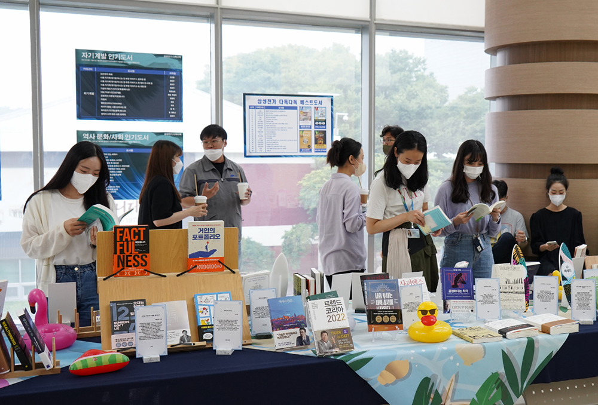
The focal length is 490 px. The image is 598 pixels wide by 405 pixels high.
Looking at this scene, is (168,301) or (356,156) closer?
(168,301)

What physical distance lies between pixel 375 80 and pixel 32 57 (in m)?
2.88

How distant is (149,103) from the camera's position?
400 centimetres

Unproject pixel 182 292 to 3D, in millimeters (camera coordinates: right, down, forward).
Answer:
(-458, 355, 1900)

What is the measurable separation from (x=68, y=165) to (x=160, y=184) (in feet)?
2.47

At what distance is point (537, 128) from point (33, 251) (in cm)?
352

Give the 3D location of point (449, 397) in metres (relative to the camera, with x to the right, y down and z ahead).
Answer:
(0.56, 0.73, 1.81)

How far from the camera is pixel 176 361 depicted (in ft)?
5.55

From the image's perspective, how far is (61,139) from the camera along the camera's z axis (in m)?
3.85

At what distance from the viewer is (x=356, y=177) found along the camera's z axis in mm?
4633

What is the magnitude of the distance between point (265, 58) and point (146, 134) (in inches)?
48.1

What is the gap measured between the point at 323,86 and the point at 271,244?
152cm

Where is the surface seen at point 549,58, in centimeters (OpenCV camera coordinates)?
(192, -111, 373)

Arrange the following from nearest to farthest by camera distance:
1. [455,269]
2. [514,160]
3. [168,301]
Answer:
1. [168,301]
2. [455,269]
3. [514,160]

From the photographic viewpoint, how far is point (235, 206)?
3.62 metres

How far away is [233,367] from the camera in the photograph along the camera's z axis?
5.38 ft

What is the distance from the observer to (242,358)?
1722 mm

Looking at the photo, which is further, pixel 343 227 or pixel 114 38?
pixel 114 38

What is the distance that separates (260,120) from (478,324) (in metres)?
2.78

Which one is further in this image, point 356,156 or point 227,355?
point 356,156

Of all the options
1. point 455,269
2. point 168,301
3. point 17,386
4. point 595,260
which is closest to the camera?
point 17,386

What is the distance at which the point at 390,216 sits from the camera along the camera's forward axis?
110 inches

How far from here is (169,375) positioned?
1.57m
